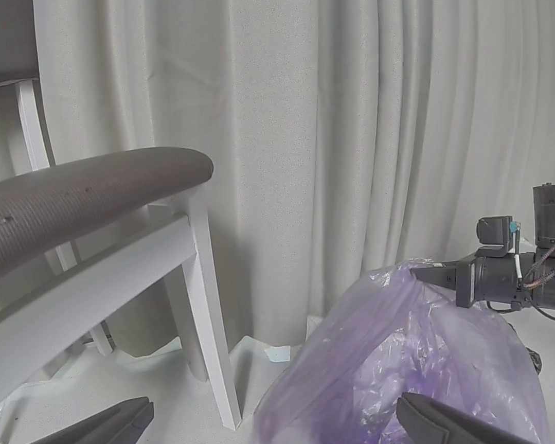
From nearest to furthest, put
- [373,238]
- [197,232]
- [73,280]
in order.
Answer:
[73,280] → [197,232] → [373,238]

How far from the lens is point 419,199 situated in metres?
0.615

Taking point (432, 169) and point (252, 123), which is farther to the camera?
point (432, 169)

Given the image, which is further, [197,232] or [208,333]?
[208,333]

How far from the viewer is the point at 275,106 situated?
400 mm

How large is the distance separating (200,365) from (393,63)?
63.2 cm

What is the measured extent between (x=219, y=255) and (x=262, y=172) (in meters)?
0.160

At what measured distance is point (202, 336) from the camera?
299 mm

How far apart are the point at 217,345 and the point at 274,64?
404 millimetres

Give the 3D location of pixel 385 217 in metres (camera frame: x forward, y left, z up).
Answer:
(0.497, -0.206, 0.013)

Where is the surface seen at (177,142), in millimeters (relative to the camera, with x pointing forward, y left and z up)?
(339, 131, 108)

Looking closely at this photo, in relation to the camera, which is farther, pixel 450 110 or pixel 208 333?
pixel 450 110

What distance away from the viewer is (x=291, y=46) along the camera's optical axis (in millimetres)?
365

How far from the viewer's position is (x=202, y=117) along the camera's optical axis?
1.213 feet

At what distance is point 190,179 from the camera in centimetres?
20.4

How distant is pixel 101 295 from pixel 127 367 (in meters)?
0.483

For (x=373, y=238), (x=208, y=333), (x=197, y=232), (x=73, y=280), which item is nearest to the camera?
(x=73, y=280)

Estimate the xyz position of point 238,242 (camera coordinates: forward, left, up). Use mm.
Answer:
(491, 72, -36)

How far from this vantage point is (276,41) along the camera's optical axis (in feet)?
1.205

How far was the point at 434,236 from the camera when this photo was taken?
760mm

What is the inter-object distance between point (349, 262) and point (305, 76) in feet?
1.143

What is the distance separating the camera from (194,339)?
42.2 cm

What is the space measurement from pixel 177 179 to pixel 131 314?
1.343 ft
